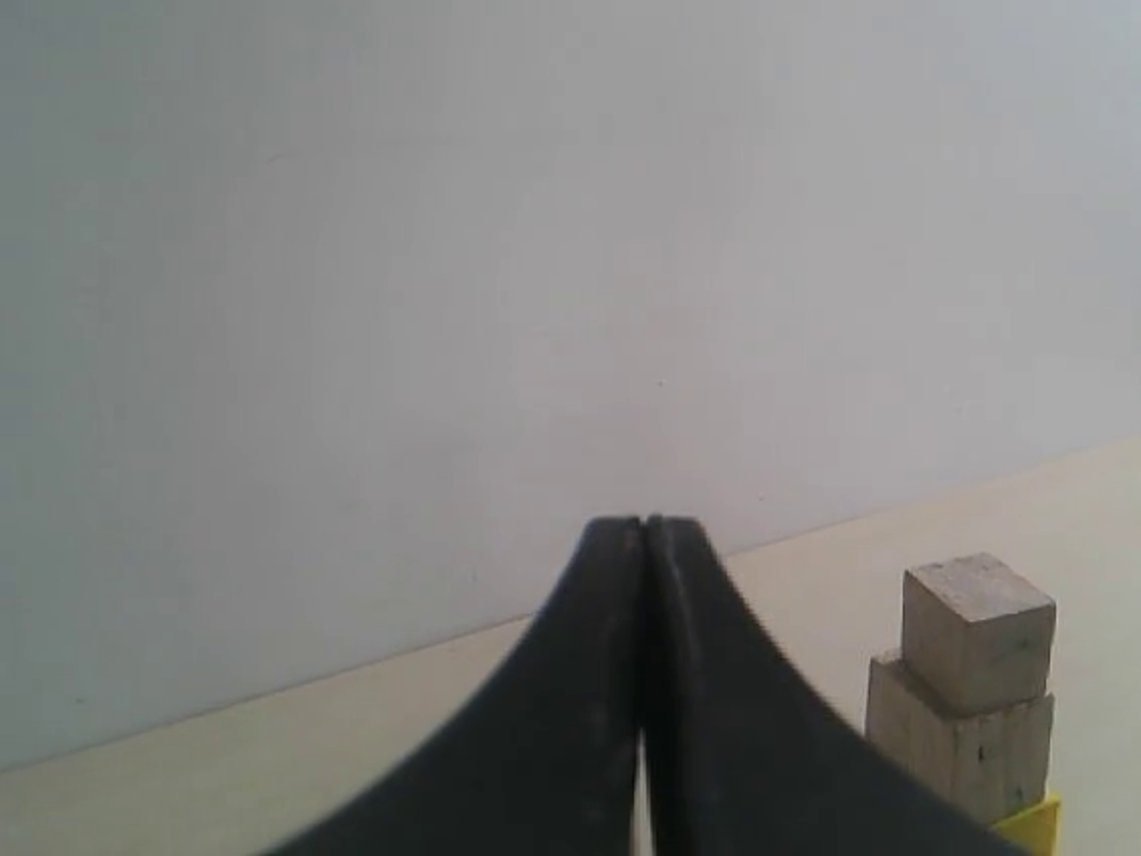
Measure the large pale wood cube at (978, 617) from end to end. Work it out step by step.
Physical size ≈ 5.9 cm
Endpoints: (978, 554), (978, 713)
Size in pixels = 713 - 554 = 159 px
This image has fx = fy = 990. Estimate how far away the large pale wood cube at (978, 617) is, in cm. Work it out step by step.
Depth = focal length × physical size / size in pixels = 990 × 5.9 / 159 = 36.7 cm
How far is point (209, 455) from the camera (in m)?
0.61
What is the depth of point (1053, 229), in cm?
87.6
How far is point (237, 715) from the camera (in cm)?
65.0
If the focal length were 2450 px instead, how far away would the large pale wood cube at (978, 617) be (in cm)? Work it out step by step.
Depth = focal length × physical size / size in pixels = 2450 × 5.9 / 159 = 90.9 cm
